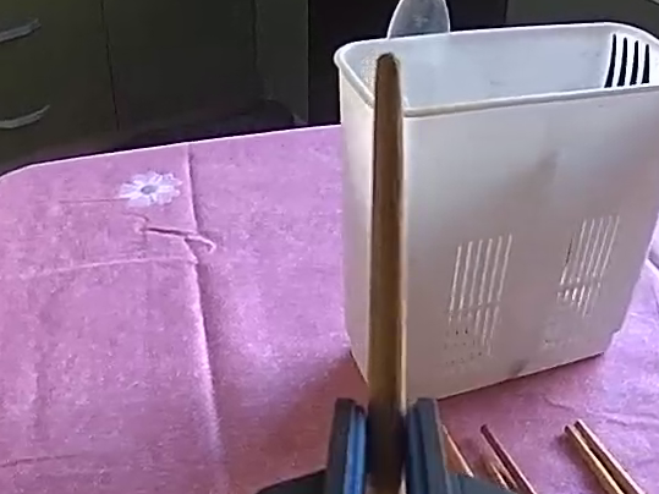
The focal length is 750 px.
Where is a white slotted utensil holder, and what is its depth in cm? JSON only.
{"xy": [519, 196], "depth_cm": 28.0}
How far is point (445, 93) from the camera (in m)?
0.306
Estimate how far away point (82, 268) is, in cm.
41.3
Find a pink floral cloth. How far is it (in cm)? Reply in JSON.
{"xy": [97, 318], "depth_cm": 38.1}
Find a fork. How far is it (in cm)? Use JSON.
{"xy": [629, 55], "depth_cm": 31.8}
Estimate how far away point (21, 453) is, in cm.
30.7
